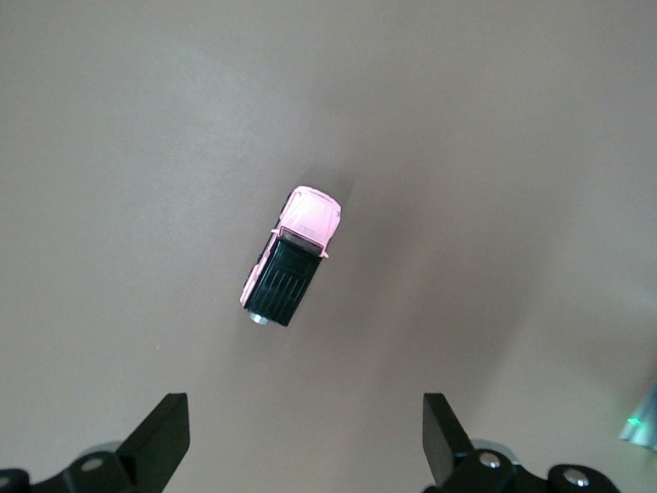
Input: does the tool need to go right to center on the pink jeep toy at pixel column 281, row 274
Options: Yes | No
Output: No
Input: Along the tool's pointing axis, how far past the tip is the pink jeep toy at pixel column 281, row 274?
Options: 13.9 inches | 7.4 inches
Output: 7.4 inches
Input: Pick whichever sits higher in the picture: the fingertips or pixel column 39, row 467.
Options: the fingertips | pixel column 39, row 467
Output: the fingertips
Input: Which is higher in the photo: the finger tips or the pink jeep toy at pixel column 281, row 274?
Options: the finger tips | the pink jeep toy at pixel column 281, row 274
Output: the pink jeep toy at pixel column 281, row 274
